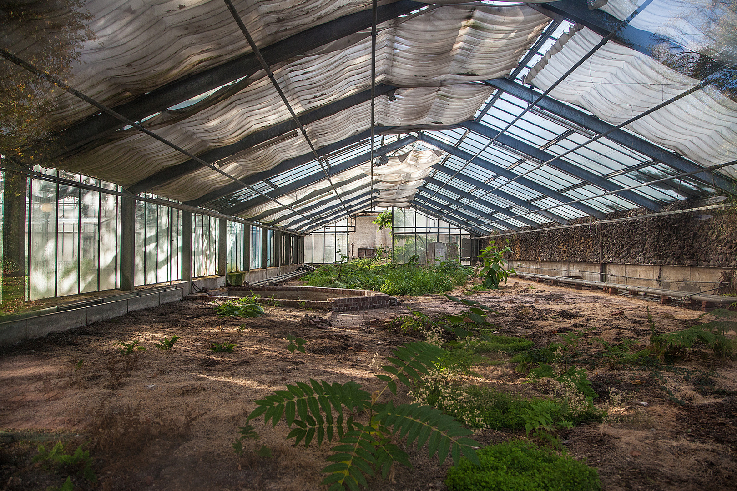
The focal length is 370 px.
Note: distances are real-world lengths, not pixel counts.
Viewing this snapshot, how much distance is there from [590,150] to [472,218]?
19837 millimetres

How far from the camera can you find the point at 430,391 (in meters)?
3.52

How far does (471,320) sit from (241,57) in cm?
602

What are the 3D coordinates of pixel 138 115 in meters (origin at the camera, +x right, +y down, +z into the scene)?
(-3.89, -2.20, 6.27)

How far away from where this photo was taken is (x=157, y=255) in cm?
1196

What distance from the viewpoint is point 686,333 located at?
426cm

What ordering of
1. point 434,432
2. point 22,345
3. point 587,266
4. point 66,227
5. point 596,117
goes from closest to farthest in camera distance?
point 434,432 → point 22,345 → point 66,227 → point 596,117 → point 587,266

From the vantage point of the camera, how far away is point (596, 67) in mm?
8242

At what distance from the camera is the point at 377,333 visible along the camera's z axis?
7.61m

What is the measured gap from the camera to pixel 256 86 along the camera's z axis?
706 centimetres

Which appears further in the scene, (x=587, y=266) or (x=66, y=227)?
(x=587, y=266)

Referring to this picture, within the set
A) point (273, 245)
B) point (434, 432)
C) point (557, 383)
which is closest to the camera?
point (434, 432)

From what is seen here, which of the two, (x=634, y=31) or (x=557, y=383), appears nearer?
(x=557, y=383)

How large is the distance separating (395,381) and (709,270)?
12977 millimetres

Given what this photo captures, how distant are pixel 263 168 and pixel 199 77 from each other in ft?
19.0

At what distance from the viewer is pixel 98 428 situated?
2516 mm

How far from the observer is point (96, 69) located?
4.75 m

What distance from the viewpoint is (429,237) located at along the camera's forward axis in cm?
3575

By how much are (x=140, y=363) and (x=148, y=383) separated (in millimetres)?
1084

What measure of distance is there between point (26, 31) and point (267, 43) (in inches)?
189

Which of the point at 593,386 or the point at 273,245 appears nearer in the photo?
the point at 593,386

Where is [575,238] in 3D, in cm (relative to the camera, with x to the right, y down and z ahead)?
(1174, -37, 2105)

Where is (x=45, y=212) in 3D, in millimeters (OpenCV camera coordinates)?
(-6190, -633, 7109)
